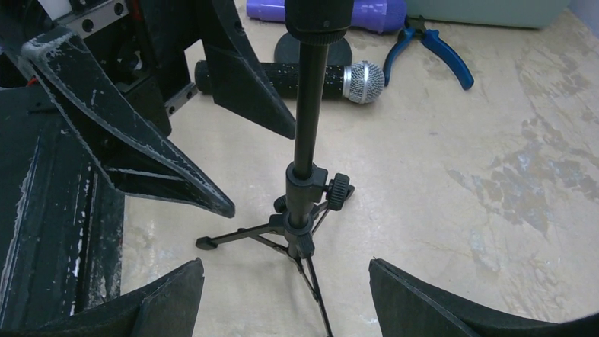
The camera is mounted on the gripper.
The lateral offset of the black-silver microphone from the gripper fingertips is eight centimetres to the right.
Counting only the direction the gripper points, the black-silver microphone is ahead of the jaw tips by twenty-nine centimetres.
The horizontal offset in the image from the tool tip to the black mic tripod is one centimetre to the right.
